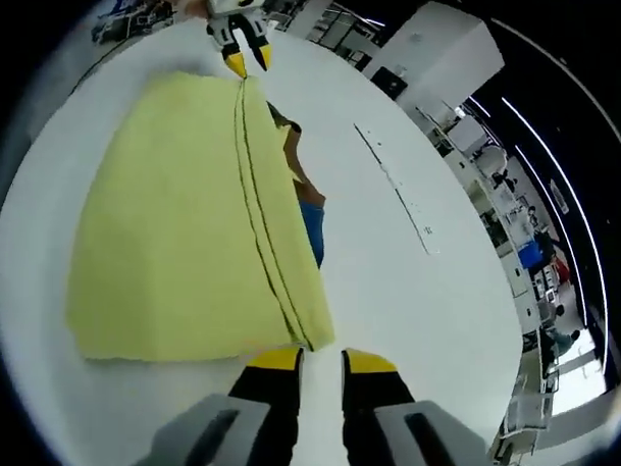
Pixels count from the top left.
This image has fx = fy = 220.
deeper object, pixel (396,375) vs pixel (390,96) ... Pixel (390,96)
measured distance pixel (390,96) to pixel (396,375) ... 282cm
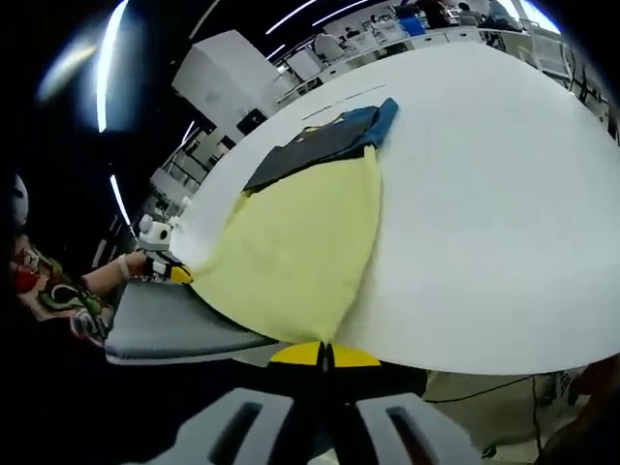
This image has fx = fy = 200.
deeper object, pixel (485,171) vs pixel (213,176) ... Pixel (213,176)
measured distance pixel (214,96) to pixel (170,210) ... 284cm
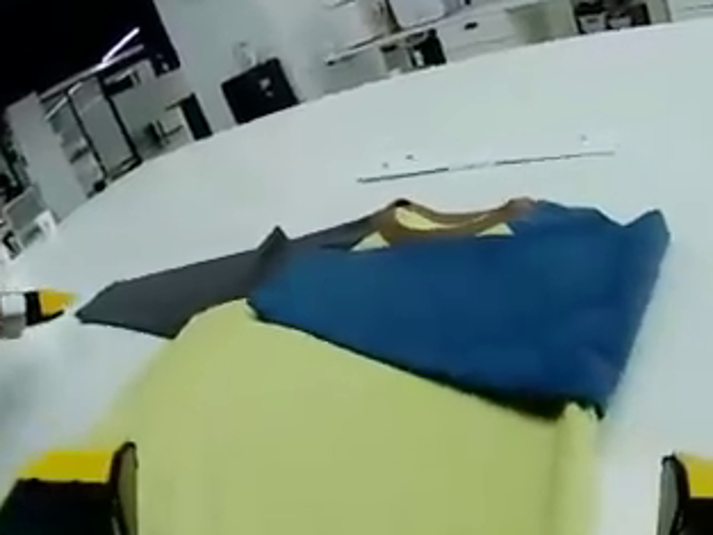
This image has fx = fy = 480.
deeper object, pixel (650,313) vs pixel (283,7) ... Pixel (283,7)
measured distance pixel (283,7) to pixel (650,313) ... 299cm
